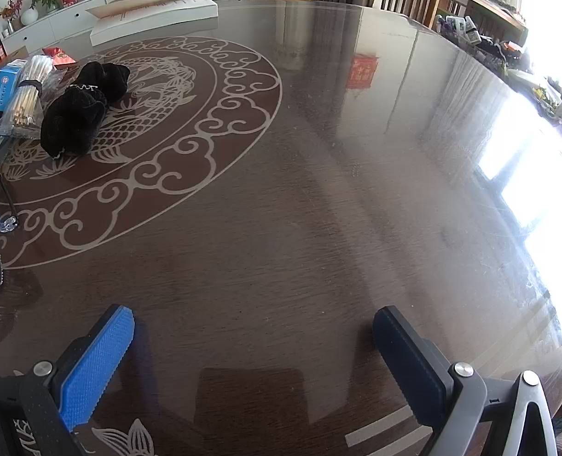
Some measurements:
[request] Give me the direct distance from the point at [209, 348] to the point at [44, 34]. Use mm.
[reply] 3177 mm.
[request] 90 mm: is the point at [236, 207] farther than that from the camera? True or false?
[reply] True.
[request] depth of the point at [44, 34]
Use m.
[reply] 1.469 m.
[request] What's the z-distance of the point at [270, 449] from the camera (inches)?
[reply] 3.3 in.
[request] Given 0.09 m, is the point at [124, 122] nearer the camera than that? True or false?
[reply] False.
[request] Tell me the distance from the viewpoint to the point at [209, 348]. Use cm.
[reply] 10.4 cm.
